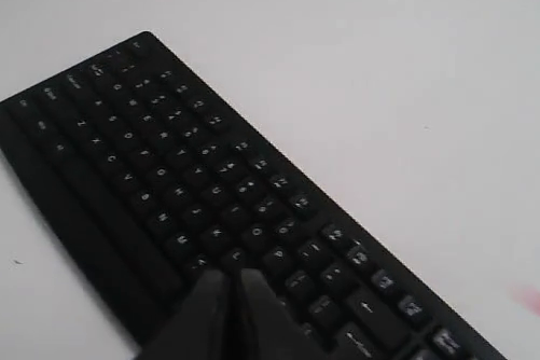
**Question:** how much left or right till im lined up with the keyboard at (155, 184)
Use m. No need to be exact. Count right as positive.
**Answer:** -0.04

**Question:** After a 0.5 metres push forward along its pointing axis, is the end effector still shy of the keyboard at (155, 184)?
**Answer:** Nope.

